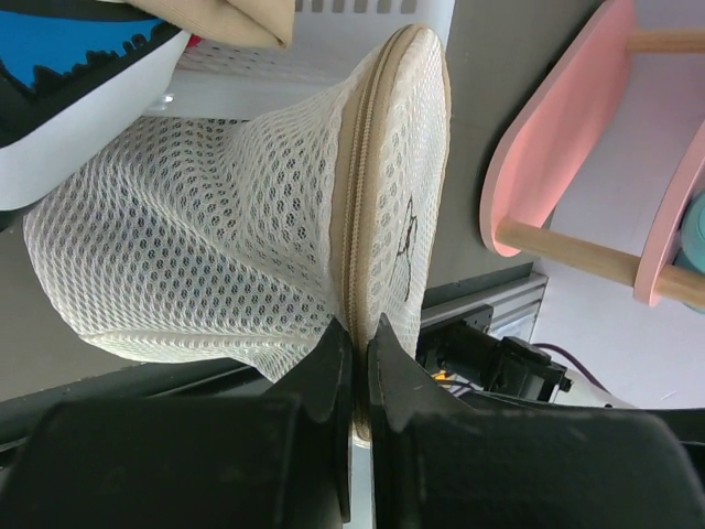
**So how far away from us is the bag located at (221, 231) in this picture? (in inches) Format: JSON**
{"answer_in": 6.0}

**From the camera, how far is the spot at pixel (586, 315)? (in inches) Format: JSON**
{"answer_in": 29.3}

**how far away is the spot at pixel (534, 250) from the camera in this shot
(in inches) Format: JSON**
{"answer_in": 18.7}

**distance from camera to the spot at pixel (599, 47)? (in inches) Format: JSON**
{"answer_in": 21.6}

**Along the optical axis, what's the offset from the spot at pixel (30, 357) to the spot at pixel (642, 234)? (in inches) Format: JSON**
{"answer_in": 17.3}

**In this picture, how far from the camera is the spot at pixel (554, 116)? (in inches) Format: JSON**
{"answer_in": 20.4}

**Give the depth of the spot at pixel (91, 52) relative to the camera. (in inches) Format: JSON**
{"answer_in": 3.8}

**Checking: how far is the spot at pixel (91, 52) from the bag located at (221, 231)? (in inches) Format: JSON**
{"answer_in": 2.6}

